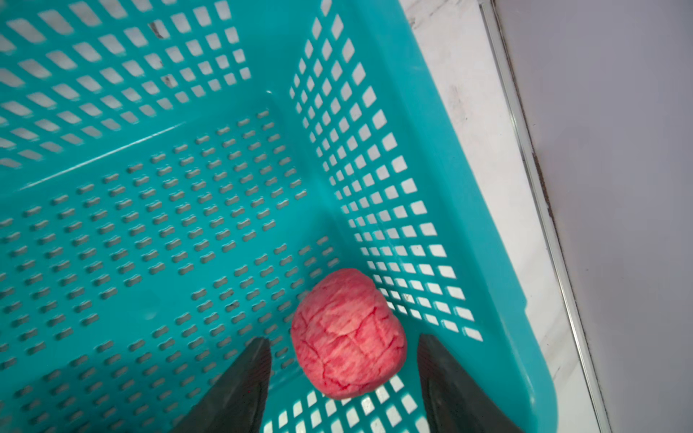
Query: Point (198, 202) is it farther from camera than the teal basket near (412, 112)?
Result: yep
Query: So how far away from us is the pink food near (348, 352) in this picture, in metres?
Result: 0.13 m
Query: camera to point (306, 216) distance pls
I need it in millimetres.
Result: 185 mm
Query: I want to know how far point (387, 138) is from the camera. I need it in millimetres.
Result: 112 mm
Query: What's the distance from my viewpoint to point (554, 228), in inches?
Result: 11 in
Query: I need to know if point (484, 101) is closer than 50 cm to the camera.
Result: yep
